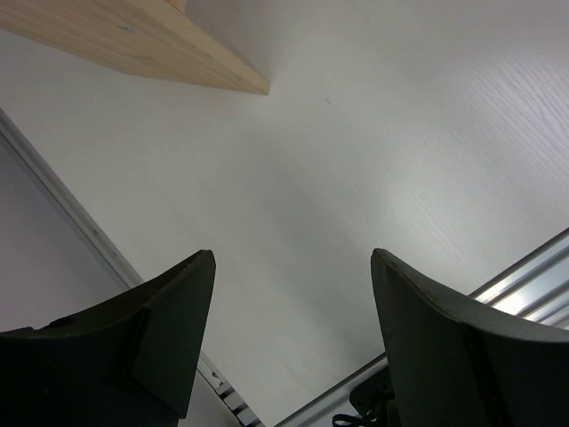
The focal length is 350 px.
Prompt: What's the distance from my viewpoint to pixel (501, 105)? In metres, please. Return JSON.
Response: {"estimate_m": 0.359}

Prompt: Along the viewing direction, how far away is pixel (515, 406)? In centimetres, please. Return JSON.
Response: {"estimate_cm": 5.7}

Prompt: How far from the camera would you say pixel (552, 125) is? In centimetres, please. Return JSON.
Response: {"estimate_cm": 35.1}

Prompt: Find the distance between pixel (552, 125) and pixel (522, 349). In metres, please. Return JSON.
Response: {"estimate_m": 0.398}

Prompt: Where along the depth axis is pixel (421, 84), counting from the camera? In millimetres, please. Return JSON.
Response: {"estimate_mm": 374}

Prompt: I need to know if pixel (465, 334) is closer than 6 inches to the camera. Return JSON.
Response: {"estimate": true}

